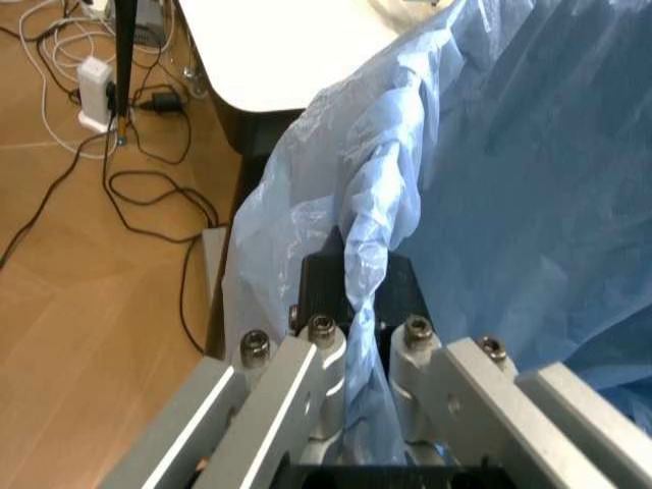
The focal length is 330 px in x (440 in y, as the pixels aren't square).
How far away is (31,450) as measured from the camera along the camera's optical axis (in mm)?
696

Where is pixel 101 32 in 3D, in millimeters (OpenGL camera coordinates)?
(-894, 651, -1303)

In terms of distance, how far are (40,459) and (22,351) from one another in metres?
0.201

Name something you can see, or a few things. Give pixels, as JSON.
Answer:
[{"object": "bag", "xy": [490, 173]}]

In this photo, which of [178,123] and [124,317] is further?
[178,123]

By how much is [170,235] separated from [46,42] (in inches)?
29.99

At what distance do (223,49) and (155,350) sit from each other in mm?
790

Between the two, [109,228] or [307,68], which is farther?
[109,228]

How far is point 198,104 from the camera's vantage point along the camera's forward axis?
4.366 feet

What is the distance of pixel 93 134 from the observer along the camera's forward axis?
3.563 feet

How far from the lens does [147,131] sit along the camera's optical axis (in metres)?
1.175

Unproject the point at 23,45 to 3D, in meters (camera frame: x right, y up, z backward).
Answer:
(-1.051, 0.534, -1.140)

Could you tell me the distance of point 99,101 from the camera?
1.035 m

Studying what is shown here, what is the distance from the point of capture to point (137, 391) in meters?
0.816

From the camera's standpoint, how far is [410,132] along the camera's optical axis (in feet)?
0.414

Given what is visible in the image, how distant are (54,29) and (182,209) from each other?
2.505 feet

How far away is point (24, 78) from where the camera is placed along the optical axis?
1.084 metres

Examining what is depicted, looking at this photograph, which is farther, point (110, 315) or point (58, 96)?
point (58, 96)
